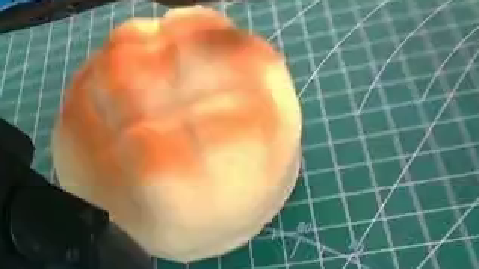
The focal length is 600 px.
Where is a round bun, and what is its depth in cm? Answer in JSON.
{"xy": [180, 126], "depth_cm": 15.0}
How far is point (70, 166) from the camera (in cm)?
16.3
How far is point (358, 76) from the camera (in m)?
0.20
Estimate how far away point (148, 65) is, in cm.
15.9
